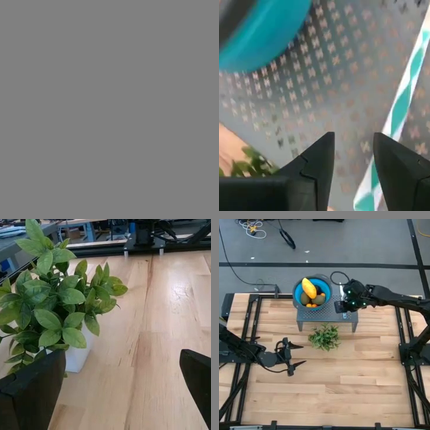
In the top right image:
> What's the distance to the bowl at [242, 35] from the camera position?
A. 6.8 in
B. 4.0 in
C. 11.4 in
B
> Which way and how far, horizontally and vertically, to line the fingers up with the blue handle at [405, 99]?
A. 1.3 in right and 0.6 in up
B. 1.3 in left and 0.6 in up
A
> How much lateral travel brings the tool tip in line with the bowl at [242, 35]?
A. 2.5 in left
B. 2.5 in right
A
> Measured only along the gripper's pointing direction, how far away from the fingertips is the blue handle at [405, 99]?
0.8 in.
